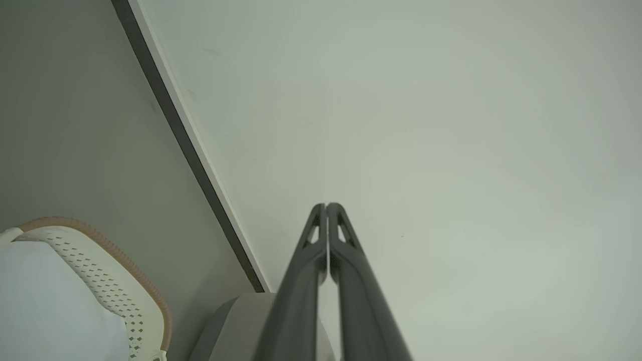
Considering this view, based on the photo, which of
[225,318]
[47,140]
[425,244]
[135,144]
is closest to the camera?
[47,140]

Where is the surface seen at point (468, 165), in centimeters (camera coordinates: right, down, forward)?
(38.4, -6.8, 63.5)

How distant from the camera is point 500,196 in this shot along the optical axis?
2.203ft

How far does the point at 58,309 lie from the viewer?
0.322 metres

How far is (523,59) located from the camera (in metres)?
0.498

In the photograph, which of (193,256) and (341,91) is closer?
(341,91)

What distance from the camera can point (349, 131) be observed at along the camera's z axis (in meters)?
0.620

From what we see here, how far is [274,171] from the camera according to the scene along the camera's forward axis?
0.701 meters

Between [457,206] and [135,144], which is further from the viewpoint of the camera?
[457,206]

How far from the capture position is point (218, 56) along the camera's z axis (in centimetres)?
55.7

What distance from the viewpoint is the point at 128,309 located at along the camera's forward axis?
39.8 centimetres

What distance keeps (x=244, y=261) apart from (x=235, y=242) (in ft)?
0.305

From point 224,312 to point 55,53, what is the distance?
2.232 feet

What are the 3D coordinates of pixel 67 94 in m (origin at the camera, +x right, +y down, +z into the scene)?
(-0.461, -0.177, 0.421)

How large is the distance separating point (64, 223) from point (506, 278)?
1.135 metres

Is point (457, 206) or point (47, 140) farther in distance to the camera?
point (457, 206)

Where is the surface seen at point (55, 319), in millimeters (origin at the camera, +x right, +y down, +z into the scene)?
(-371, 180, 317)

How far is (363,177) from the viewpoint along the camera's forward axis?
686 millimetres

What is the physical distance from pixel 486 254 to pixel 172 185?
96.9cm

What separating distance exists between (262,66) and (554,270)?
3.606 feet

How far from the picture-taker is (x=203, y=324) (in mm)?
692

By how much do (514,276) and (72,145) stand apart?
1.246 meters

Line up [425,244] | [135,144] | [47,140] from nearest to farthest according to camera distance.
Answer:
1. [47,140]
2. [135,144]
3. [425,244]
